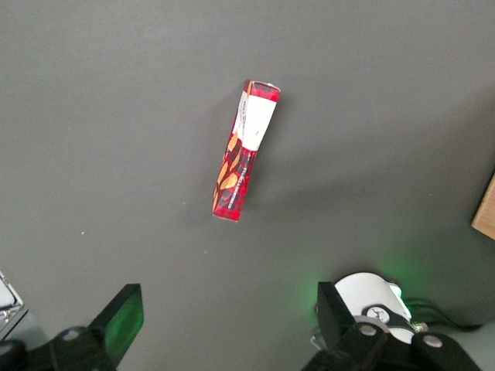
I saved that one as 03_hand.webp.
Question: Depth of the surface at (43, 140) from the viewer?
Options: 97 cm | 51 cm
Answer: 51 cm

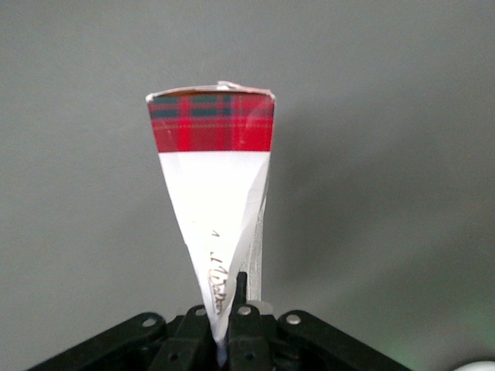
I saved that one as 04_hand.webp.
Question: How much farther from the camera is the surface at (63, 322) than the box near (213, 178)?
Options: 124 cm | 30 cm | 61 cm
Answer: 30 cm

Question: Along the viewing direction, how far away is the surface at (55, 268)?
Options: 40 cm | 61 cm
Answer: 40 cm

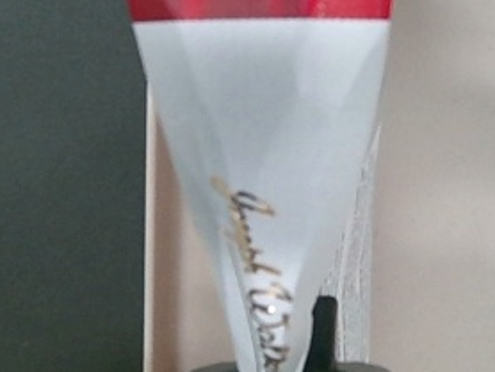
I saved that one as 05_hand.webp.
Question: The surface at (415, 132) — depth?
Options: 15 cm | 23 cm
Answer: 23 cm

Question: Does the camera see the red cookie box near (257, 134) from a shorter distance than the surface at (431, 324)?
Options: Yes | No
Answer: Yes

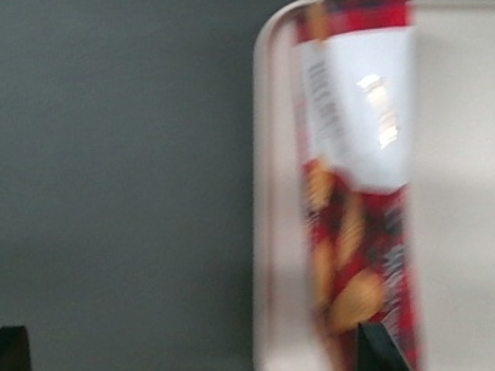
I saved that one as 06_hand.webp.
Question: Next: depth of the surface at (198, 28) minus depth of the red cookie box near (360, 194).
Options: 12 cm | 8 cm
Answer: 8 cm

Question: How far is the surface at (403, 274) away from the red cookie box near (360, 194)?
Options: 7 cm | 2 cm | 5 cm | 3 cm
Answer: 5 cm

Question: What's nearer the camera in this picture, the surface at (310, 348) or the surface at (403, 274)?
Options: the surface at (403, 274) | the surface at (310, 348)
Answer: the surface at (403, 274)

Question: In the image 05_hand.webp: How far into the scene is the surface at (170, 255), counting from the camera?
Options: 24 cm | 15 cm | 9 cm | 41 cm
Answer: 24 cm

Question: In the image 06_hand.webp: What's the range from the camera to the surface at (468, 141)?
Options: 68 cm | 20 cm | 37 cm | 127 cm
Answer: 37 cm

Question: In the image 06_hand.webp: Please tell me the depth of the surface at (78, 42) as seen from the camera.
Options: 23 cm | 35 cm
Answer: 35 cm

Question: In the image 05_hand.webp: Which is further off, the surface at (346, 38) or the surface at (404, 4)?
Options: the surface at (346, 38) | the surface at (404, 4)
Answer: the surface at (404, 4)

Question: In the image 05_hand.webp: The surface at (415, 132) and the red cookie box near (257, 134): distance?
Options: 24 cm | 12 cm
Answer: 12 cm

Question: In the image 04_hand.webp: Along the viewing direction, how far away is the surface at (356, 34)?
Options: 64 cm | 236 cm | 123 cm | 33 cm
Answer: 33 cm

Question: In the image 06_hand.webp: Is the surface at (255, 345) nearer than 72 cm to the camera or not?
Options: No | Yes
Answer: Yes

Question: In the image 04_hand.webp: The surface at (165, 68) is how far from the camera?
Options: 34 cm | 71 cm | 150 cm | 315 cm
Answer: 34 cm

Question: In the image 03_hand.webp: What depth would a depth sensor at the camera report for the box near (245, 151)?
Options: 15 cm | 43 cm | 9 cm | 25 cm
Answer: 43 cm

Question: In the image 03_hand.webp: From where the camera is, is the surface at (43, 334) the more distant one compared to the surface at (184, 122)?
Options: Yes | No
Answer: Yes

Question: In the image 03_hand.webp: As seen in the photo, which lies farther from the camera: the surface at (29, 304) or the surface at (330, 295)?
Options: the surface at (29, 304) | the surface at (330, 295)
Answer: the surface at (29, 304)

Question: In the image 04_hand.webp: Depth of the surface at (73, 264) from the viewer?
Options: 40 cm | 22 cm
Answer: 40 cm

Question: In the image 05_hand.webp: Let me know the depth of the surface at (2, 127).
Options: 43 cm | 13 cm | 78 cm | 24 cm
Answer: 24 cm

